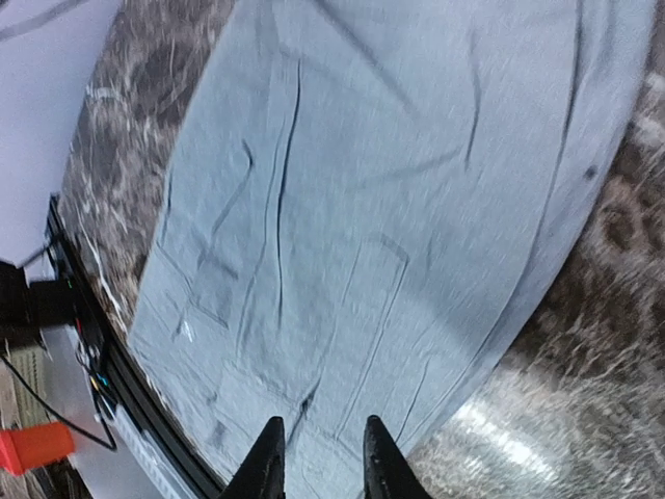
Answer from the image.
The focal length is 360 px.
Am I right that the spot at pixel (265, 109) is closer to the camera than the spot at pixel (562, 345), or not? Answer yes or no.
no
Which object, the spot at pixel (309, 289) or the spot at pixel (72, 99), has more distance to the camera?
the spot at pixel (72, 99)
Tell me how far into the scene the spot at pixel (470, 103) sits, measured from the camera.
around 13.0 centimetres
What's the distance to the spot at pixel (297, 346) from the camera position?
around 19.2 centimetres
